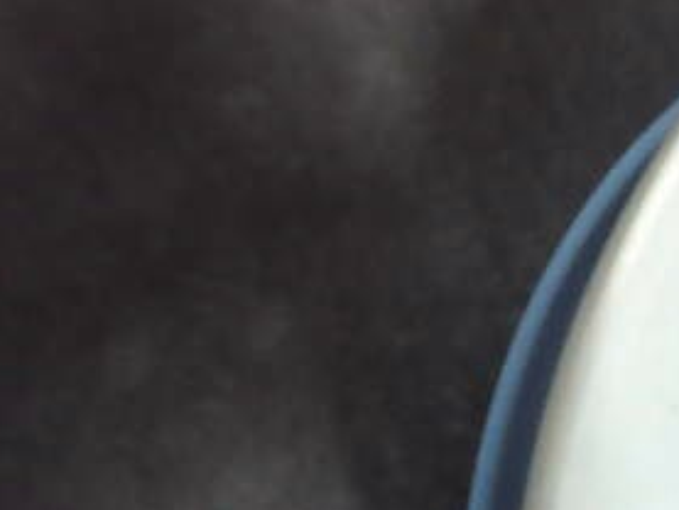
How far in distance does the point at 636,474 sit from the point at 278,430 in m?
0.063

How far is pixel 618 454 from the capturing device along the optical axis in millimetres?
125

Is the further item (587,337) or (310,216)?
(310,216)

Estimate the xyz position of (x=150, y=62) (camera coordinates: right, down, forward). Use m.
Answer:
(-0.027, -0.028, 0.176)

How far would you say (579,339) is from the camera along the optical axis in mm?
110

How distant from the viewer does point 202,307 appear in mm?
172

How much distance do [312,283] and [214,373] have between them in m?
0.020

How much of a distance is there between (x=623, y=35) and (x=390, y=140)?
48 millimetres

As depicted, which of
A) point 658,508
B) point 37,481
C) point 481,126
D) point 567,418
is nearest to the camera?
point 567,418

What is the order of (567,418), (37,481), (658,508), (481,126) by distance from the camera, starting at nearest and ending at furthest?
1. (567,418)
2. (658,508)
3. (37,481)
4. (481,126)

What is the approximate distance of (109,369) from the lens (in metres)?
0.168

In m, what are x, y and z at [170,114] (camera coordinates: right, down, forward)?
(-0.025, -0.021, 0.175)

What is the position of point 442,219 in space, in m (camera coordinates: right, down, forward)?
(0.017, -0.006, 0.182)

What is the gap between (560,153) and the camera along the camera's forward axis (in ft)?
0.616

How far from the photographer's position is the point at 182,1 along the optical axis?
0.586 feet

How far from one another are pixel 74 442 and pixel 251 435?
0.024 metres

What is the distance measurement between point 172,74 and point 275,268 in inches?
1.28

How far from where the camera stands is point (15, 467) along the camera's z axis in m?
0.163

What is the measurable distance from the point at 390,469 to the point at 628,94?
0.077 meters

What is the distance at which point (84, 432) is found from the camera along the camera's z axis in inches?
6.52

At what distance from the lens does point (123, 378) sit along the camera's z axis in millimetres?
168

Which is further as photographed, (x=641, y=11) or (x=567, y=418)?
(x=641, y=11)

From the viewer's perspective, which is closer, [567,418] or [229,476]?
[567,418]
